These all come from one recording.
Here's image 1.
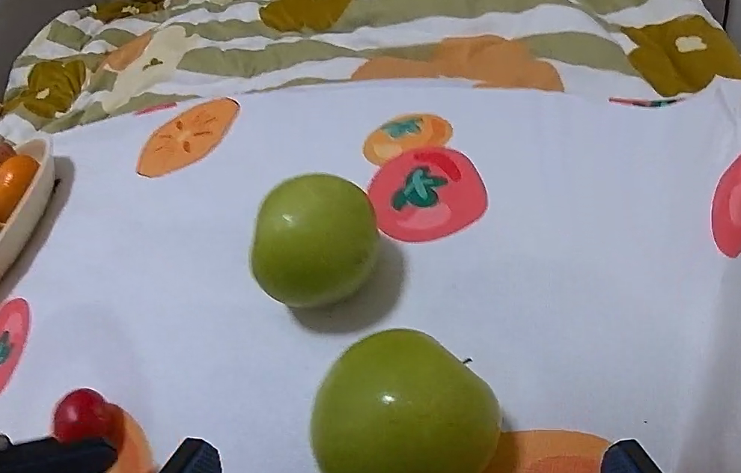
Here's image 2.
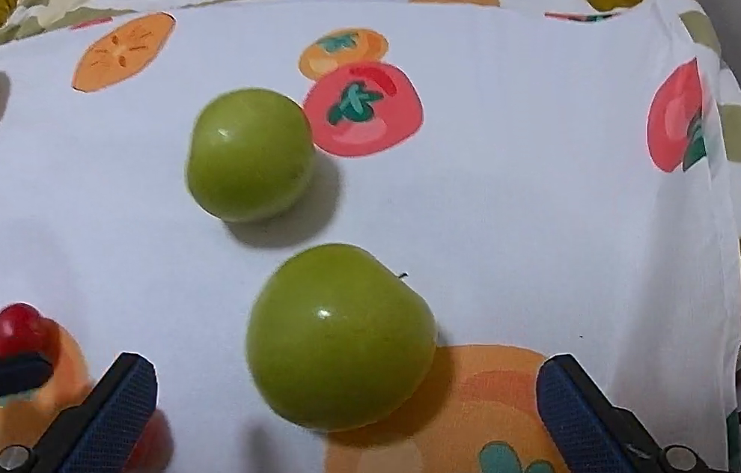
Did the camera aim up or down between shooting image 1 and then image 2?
down
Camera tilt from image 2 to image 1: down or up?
up
